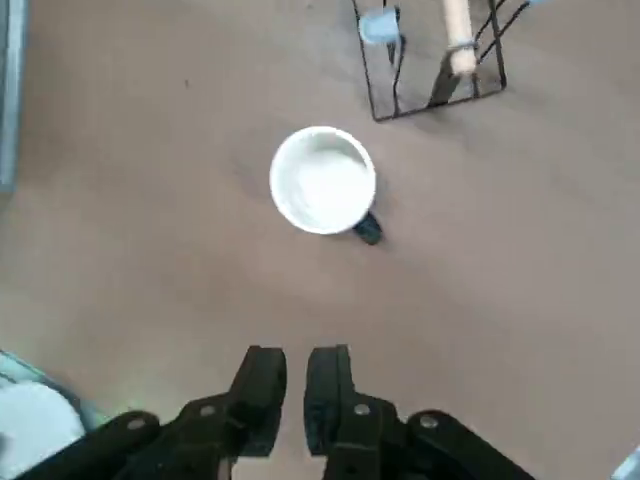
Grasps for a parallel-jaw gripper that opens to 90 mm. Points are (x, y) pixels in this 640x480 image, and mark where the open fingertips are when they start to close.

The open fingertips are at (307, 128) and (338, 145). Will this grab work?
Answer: No

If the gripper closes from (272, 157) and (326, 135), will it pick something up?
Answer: No

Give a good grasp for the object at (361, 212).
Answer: [[321, 118], [325, 155]]

